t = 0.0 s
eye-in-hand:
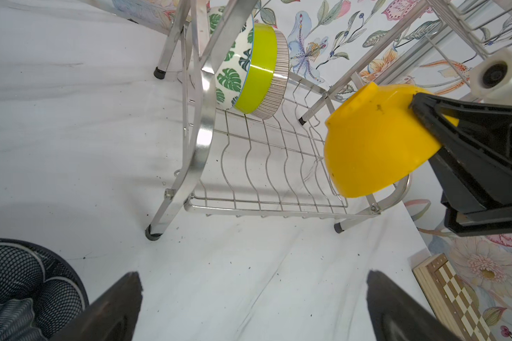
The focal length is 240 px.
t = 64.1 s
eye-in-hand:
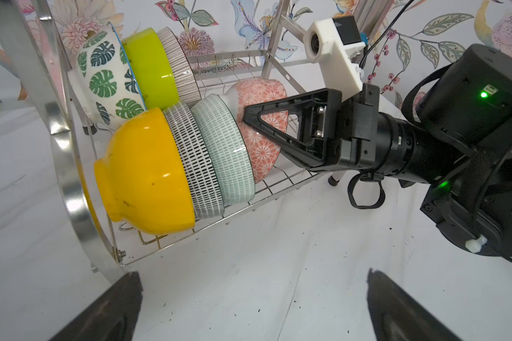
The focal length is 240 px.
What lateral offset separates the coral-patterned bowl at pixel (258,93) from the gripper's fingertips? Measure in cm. Right by 0.7 centimeters
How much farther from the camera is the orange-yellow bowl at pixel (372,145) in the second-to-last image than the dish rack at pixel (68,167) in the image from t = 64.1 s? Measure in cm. 3.6 centimeters
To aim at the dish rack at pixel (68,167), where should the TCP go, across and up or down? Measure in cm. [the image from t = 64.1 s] Left by 11.5 centimeters, up by 1.5 centimeters
